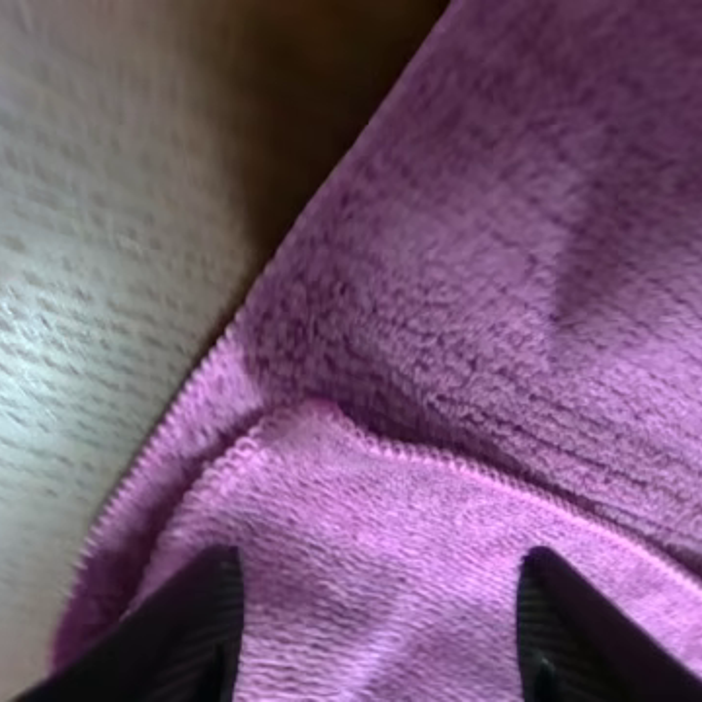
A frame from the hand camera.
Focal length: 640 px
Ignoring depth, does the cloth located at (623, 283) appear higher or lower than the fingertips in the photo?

higher

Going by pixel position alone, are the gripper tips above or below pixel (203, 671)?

above

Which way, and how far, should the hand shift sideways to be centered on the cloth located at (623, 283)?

right by 4.6 centimetres

